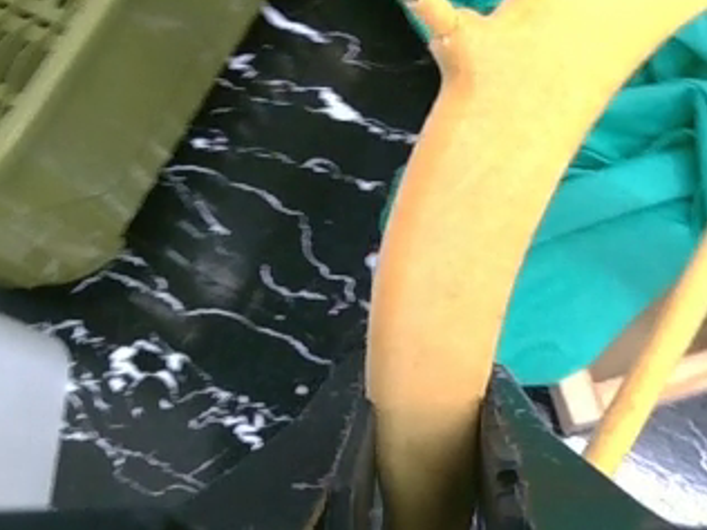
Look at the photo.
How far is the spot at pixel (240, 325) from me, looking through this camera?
about 19.7 in
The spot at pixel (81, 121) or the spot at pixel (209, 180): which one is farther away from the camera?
the spot at pixel (209, 180)
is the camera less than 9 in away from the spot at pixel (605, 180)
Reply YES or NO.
NO
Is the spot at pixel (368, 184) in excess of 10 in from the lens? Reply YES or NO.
YES
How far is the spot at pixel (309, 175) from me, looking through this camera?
about 20.4 in
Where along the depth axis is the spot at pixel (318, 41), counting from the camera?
about 21.4 in
